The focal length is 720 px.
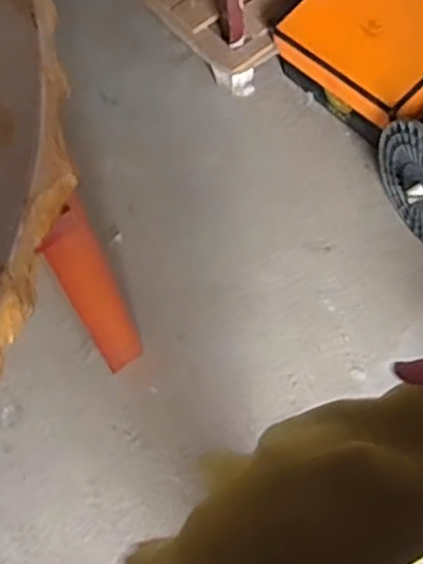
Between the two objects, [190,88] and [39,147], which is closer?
[39,147]

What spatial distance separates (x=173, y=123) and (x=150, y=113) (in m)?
0.070

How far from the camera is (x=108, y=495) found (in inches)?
55.11

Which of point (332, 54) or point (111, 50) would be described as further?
point (111, 50)

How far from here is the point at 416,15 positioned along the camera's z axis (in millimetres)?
1545

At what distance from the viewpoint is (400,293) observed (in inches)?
61.41

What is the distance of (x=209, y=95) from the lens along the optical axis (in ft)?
5.789

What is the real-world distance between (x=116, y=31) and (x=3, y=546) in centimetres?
125.2

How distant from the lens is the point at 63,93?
3.168 ft

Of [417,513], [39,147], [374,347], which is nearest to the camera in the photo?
[417,513]

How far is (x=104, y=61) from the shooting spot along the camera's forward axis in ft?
6.097

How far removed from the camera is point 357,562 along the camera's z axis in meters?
0.428

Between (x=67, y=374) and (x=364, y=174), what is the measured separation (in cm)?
79.4

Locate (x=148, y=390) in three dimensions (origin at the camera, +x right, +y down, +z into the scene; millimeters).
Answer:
(-130, 226, 1489)

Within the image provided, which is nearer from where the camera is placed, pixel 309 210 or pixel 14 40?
pixel 14 40

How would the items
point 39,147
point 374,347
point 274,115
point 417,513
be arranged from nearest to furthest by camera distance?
point 417,513, point 39,147, point 374,347, point 274,115

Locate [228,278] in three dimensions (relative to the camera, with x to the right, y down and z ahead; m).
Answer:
(0.038, -0.007, 1.582)

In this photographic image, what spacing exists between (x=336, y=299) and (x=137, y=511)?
0.607m

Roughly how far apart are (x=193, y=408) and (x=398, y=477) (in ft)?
3.498

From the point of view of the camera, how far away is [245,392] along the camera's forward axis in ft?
4.843

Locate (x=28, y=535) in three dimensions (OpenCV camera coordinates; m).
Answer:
(-0.355, 0.491, 1.376)

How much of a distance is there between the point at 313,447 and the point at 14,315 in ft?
1.586

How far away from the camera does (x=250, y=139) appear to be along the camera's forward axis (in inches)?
66.91
